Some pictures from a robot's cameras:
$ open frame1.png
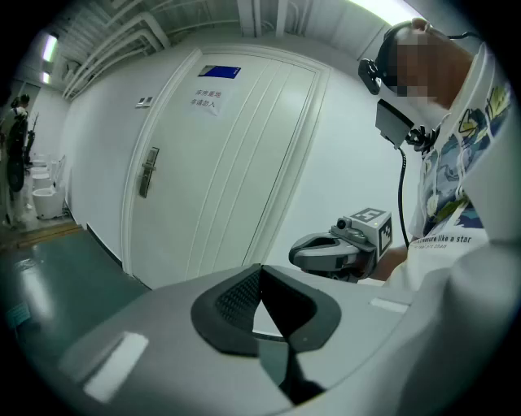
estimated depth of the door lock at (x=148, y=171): 58.9 centimetres
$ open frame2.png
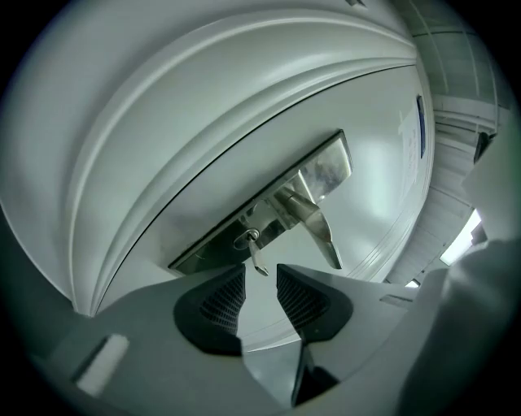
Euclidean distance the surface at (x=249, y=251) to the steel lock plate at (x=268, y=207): 6.6 centimetres
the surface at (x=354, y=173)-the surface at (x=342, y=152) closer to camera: the surface at (x=342, y=152)
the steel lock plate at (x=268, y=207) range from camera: 13.7 centimetres
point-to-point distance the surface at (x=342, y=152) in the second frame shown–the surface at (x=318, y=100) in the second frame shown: 7.3 centimetres
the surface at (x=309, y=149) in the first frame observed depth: 56.7 centimetres
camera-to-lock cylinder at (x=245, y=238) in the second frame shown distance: 14.4 centimetres
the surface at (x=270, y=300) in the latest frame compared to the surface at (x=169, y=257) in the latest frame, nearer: the surface at (x=169, y=257) in the latest frame
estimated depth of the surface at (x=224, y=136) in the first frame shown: 57.7 centimetres
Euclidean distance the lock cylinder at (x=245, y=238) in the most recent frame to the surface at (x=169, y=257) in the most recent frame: 10.2 centimetres
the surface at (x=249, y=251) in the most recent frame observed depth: 15.4 centimetres
